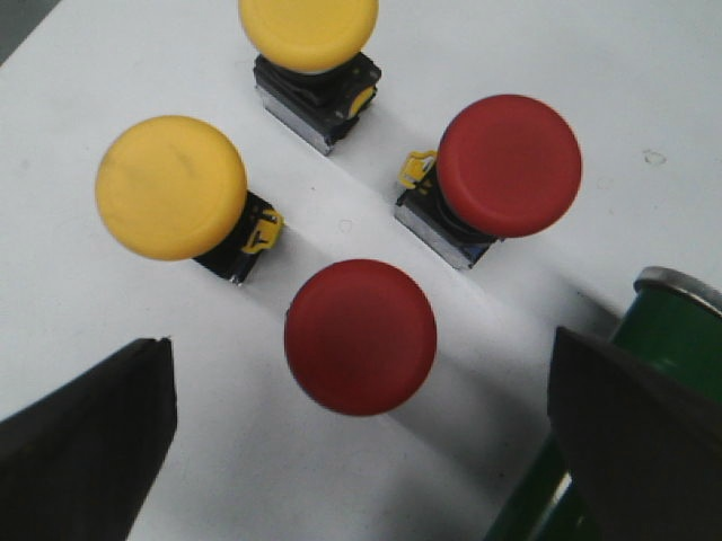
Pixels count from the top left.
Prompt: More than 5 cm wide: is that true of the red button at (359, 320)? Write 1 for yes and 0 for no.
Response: 0

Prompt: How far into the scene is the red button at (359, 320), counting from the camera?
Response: Approximately 14 cm.

